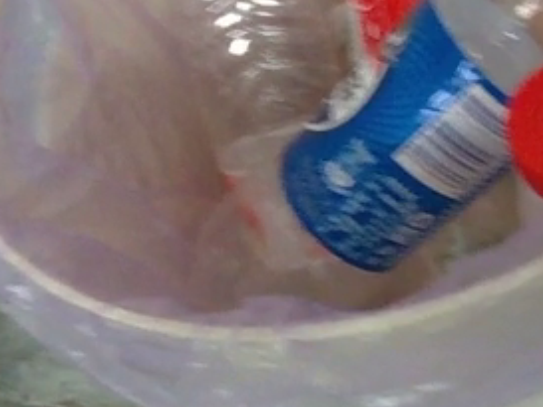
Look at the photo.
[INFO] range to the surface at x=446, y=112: 21.0 centimeters
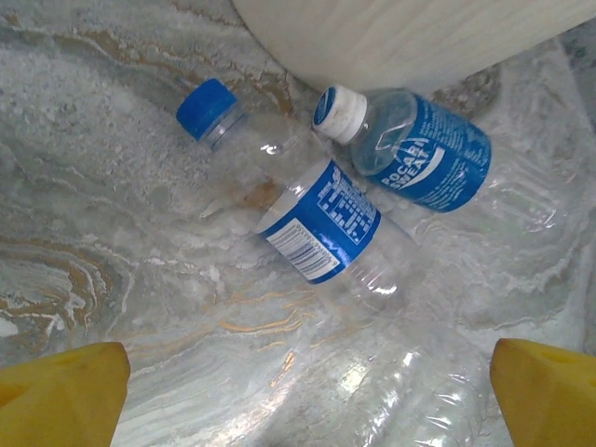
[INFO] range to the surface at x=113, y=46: 19.7 centimeters
